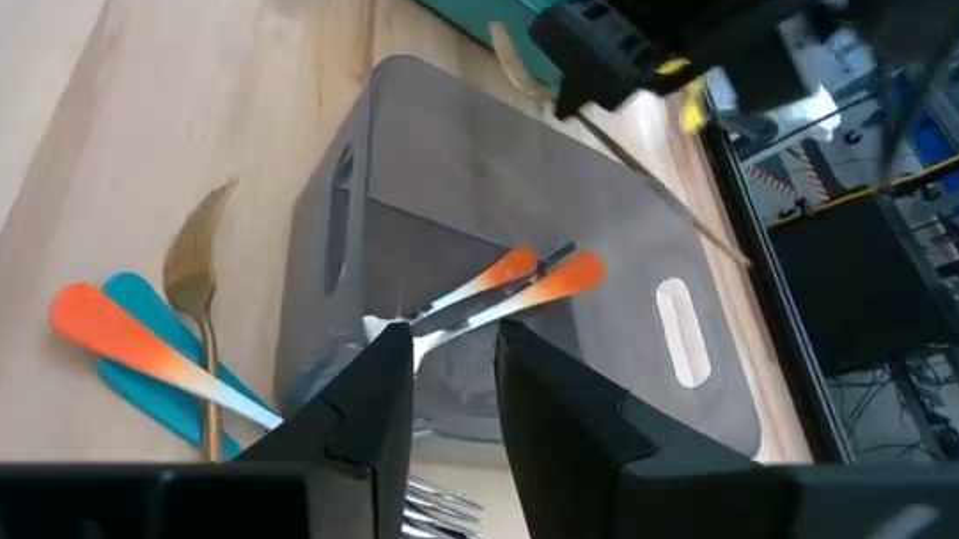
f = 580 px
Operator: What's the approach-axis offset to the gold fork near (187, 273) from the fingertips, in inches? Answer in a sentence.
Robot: The forward distance from the fingertips along the tool axis to the gold fork near (187, 273) is 4.0 in.
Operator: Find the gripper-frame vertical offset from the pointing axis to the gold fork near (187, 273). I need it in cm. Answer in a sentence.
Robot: In the tool frame, the vertical correction needed to align with the gold fork near (187, 273) is 3.0 cm down.
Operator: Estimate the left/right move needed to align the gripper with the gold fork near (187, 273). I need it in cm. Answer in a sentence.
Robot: The sideways correction needed to align the end effector with the gold fork near (187, 273) is 9.2 cm to the left.
